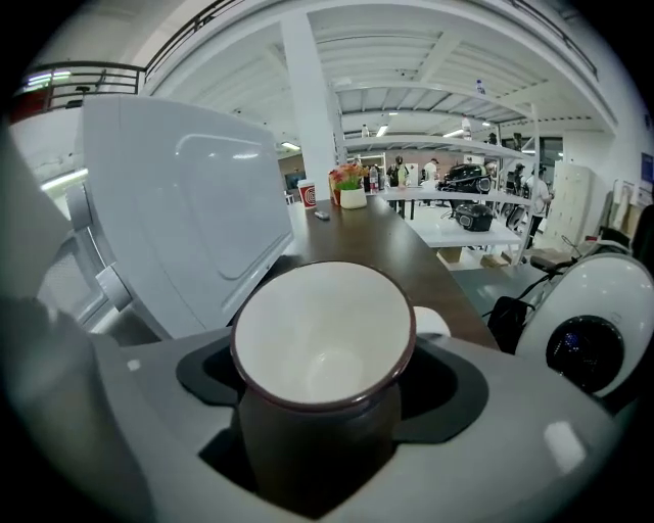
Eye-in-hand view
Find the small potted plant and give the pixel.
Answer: (353, 189)
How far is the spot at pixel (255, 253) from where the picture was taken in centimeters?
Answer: 21.7 centimeters
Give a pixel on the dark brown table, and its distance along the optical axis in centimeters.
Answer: (383, 240), 29.1 centimeters
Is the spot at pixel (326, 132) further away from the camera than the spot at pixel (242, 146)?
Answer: Yes
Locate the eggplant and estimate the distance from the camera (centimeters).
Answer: I can't see the eggplant here.
